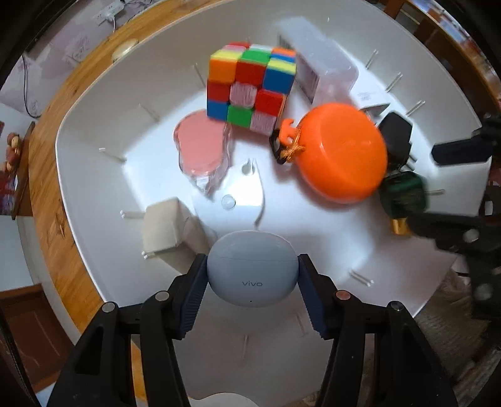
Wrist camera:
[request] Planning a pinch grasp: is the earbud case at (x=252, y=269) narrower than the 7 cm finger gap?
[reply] Yes
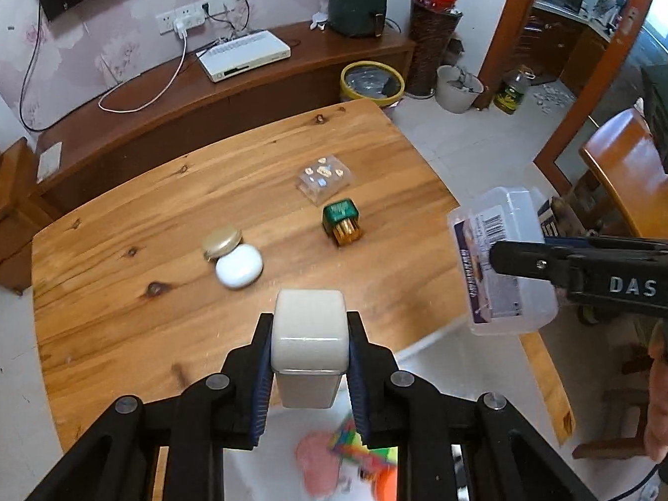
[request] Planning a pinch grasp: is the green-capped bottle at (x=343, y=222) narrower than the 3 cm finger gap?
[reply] No
